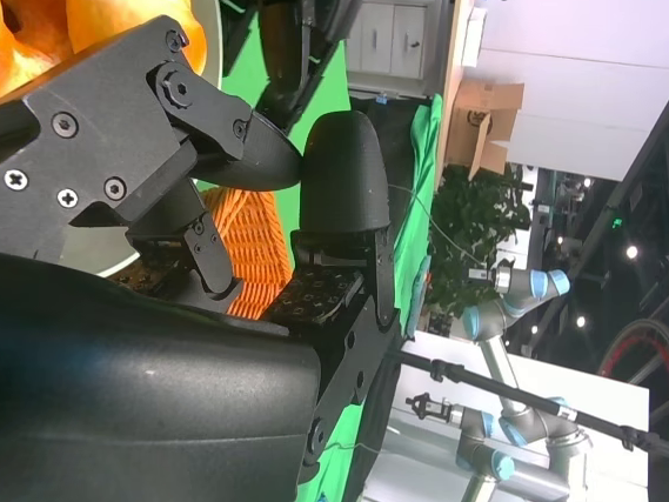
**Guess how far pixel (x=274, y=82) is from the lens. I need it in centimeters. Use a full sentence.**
The camera is separated from pixel (x=274, y=82) by 27.3 centimeters.

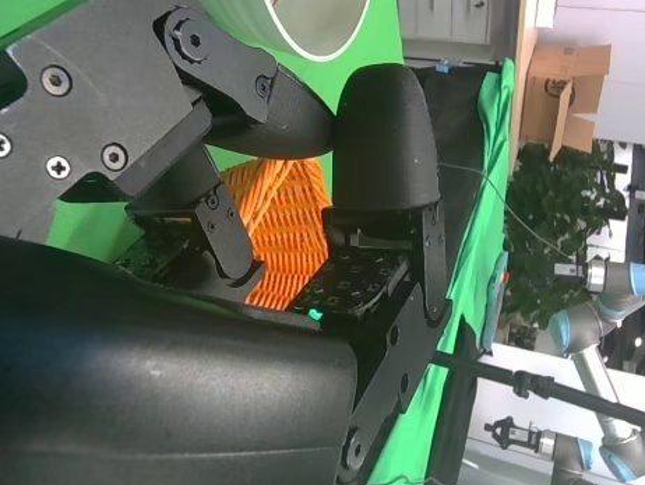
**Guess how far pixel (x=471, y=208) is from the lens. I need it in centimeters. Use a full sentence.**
The camera is separated from pixel (x=471, y=208) by 109.8 centimeters.

